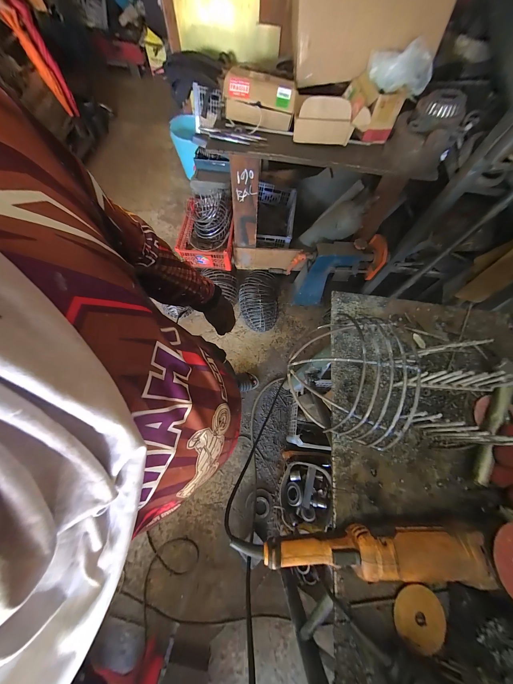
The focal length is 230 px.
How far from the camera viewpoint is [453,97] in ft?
2.663

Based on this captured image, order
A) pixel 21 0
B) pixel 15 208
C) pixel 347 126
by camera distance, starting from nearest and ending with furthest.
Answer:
1. pixel 15 208
2. pixel 347 126
3. pixel 21 0

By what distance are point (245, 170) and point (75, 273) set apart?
3.431 feet

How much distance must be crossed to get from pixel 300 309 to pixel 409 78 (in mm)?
1070

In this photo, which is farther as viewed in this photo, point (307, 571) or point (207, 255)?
point (207, 255)

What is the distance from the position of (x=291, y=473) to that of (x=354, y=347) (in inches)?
31.40

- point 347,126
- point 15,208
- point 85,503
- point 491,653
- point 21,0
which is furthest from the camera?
point 21,0

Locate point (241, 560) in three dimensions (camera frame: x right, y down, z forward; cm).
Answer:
(-6.7, 97.4, 100.8)

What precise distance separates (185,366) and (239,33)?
199.7 cm

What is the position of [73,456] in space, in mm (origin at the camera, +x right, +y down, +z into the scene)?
(-106, 66, 131)

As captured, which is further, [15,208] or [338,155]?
[338,155]

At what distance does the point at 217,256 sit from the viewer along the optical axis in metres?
1.286

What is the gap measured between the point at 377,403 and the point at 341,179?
1.636 metres

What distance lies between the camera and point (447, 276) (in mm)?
1264

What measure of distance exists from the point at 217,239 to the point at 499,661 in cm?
157.0

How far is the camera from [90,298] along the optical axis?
0.151m

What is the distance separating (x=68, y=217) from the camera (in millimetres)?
146

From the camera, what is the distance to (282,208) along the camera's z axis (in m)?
1.566

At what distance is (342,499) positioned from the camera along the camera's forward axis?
37.9 cm

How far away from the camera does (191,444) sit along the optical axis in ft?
0.872

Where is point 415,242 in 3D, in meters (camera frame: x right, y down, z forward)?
(0.888, -0.556, 1.264)

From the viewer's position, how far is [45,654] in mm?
149

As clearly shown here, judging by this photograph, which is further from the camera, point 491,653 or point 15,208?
point 491,653
